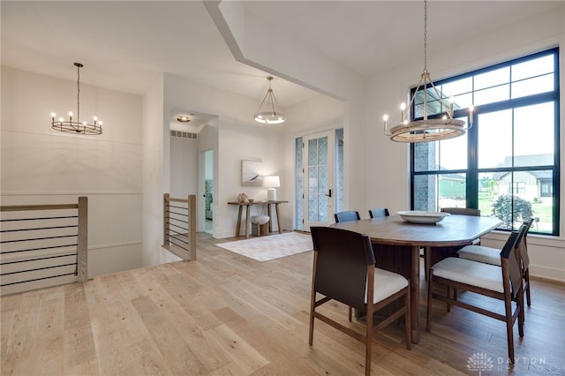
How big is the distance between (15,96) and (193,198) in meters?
3.89

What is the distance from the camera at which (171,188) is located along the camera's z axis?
625 centimetres

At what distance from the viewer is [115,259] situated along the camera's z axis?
5.40m

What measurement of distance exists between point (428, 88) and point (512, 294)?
3.51 metres

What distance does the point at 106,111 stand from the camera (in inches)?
209

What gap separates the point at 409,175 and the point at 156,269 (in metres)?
4.20

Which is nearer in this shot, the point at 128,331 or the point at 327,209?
the point at 128,331

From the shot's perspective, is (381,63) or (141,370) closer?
(141,370)

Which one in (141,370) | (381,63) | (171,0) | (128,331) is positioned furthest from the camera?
(381,63)

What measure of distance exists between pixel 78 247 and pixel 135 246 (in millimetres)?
2964

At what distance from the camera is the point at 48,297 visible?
8.18ft

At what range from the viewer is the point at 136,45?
12.0 ft

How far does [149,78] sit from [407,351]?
5.68 metres

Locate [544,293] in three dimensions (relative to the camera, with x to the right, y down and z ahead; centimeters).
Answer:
(280, 113, 262)

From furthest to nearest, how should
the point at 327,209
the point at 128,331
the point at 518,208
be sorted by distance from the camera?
the point at 327,209 → the point at 518,208 → the point at 128,331

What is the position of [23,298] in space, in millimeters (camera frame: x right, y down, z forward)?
(-2563, 1096, 2426)

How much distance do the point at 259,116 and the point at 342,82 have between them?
163cm

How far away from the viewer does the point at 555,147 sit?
3004 millimetres

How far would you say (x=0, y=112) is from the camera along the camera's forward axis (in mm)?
4273

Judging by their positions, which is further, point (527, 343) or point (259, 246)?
point (259, 246)

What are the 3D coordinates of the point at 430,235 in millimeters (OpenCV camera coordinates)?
(1070, 342, 1775)

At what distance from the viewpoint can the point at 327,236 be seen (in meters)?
1.60

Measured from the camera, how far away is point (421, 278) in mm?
3031
